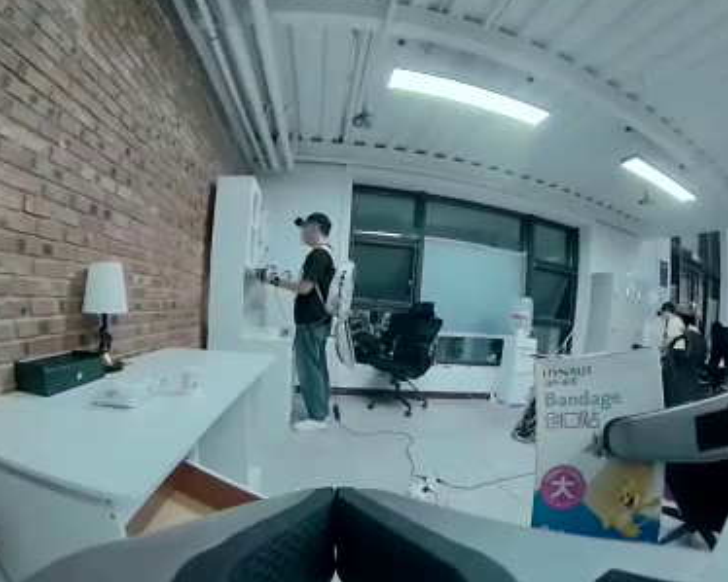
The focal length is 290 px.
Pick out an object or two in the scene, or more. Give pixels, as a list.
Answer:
- box (598, 470)

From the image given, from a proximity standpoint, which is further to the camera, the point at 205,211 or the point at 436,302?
the point at 436,302

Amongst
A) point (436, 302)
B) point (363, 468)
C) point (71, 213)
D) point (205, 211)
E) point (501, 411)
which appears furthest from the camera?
point (436, 302)

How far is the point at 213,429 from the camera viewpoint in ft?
3.565

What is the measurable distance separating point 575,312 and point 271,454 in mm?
5136

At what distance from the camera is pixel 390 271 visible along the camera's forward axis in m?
4.016

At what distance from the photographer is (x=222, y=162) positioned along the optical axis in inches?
91.73

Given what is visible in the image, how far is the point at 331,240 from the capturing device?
3579mm

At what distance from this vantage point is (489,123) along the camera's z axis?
2977 mm

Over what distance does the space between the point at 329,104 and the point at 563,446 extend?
3373 millimetres

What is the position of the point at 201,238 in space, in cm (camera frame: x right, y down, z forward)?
(-117.7, -41.9, 198.1)

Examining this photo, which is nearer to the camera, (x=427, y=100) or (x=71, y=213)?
(x=71, y=213)

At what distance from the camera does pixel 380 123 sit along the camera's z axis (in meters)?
3.177

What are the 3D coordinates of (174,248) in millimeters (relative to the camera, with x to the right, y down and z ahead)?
(-1124, -292, 1567)

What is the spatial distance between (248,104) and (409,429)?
318.6 centimetres

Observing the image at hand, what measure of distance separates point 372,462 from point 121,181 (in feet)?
7.160

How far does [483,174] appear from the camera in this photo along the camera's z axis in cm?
397.5

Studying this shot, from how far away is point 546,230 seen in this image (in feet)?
15.174
